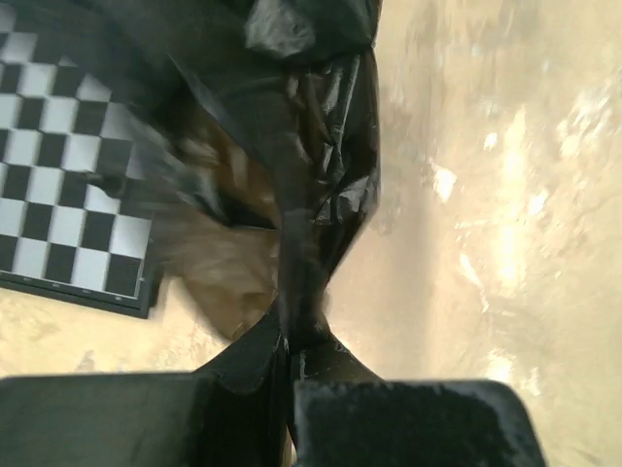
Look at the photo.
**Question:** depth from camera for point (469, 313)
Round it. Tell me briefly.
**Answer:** Close to 29cm.

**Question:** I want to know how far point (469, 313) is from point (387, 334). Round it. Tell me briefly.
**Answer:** ~6cm

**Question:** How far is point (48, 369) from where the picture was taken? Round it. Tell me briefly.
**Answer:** I'd estimate 37cm.

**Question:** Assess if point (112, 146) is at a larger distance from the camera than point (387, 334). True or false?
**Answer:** true

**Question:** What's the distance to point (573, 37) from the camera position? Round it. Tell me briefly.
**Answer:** I'd estimate 29cm.

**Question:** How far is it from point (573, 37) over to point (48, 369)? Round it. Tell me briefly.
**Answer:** approx 55cm

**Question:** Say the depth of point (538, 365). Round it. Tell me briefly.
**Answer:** The camera is 27cm from point (538, 365).

